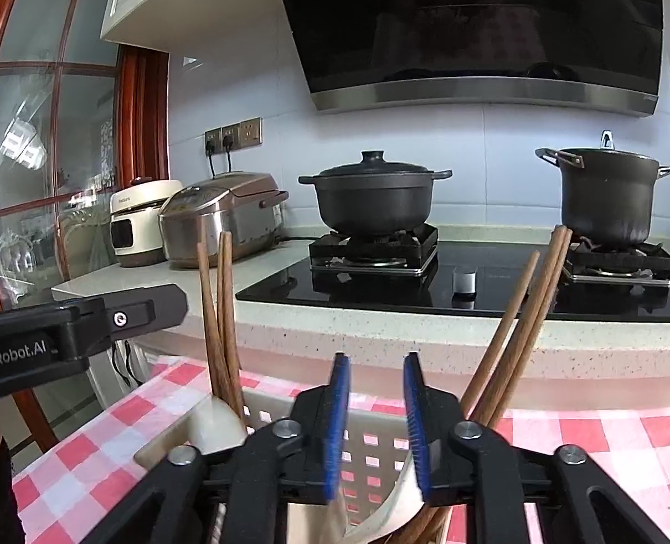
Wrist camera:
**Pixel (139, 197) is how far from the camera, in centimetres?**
The camera is 86.0 centimetres from pixel (139, 197).

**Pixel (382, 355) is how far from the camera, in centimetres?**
The camera is 36.7 centimetres from pixel (382, 355).

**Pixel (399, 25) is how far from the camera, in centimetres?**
The camera is 61.5 centimetres from pixel (399, 25).

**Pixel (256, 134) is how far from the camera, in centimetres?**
The camera is 103.7 centimetres from pixel (256, 134).

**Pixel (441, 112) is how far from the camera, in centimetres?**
The camera is 80.4 centimetres from pixel (441, 112).

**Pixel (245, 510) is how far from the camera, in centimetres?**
The camera is 5.4 centimetres from pixel (245, 510).

